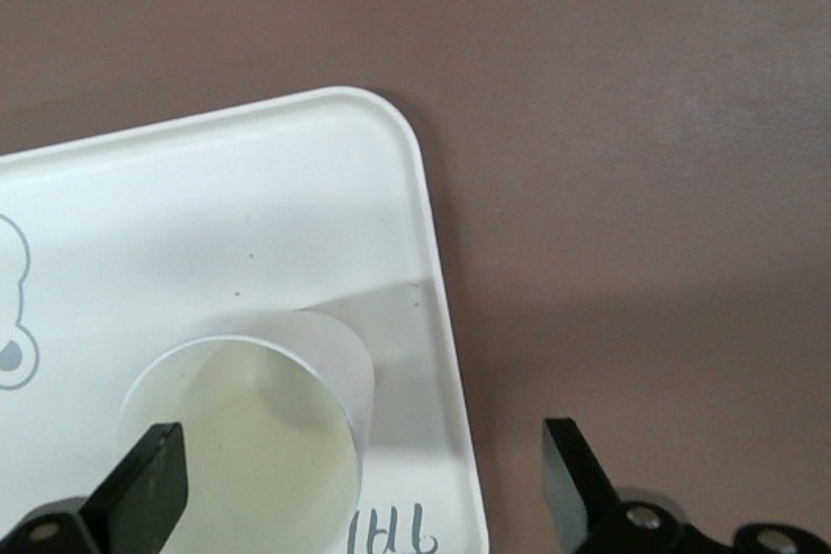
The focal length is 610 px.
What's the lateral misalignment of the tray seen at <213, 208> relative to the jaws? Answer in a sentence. The side offset from the fingertips to the tray seen at <213, 208> works out to 0.071 m to the left.
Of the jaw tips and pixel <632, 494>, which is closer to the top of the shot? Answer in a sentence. The jaw tips are closer to the top edge than pixel <632, 494>.
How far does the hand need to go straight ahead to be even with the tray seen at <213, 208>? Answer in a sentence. Along the tool axis, the tray seen at <213, 208> sits beyond the tool tip by 0.105 m.
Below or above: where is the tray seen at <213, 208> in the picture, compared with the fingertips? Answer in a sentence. The tray seen at <213, 208> appears above the fingertips in the picture.
